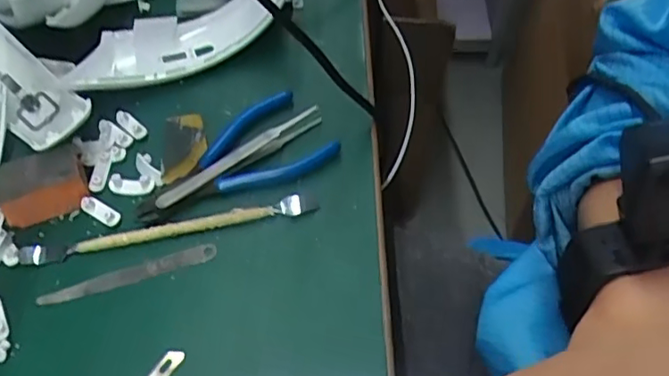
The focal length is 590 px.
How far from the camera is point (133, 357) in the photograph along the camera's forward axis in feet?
0.978

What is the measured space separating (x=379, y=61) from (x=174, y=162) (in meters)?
0.260

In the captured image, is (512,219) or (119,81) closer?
(119,81)

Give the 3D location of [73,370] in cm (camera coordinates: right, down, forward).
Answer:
(-13.0, 9.1, 29.5)

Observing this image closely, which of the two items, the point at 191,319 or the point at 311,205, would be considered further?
the point at 311,205

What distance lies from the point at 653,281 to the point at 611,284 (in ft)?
0.046

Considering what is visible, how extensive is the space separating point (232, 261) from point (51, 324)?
98 millimetres

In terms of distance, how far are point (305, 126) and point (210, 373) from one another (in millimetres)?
159

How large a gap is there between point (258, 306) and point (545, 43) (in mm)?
634

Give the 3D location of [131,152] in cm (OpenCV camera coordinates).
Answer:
(-12.4, -2.2, 36.3)

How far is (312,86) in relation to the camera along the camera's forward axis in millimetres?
374

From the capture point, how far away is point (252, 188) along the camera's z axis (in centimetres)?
34.7

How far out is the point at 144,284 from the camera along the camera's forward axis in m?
0.319

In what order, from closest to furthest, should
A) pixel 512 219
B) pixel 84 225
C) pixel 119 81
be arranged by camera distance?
1. pixel 84 225
2. pixel 119 81
3. pixel 512 219

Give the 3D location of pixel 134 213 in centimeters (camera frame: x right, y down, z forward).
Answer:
(-11.5, 1.5, 33.9)

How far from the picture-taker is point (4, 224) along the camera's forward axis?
335 mm

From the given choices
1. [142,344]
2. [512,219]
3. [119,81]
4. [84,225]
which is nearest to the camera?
[142,344]

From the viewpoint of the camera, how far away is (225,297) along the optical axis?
0.316m

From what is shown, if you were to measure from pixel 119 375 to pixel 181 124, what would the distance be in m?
0.141

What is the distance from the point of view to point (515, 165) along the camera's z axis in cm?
99.9

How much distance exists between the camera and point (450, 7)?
75.3 centimetres

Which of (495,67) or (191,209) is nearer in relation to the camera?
(191,209)

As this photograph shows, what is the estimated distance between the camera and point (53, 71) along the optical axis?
38.8 centimetres
